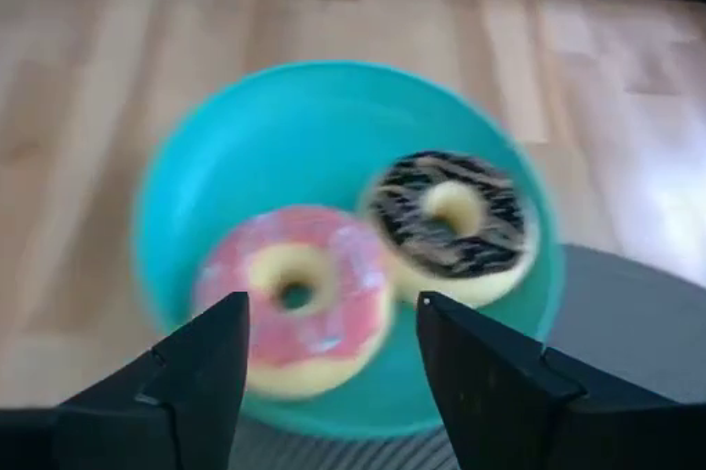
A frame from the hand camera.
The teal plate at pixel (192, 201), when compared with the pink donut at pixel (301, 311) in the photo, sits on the left.
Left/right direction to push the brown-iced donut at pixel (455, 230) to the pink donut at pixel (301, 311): left.
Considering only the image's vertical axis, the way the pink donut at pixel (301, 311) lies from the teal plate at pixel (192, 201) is down.
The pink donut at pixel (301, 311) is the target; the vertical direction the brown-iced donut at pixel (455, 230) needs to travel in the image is down.
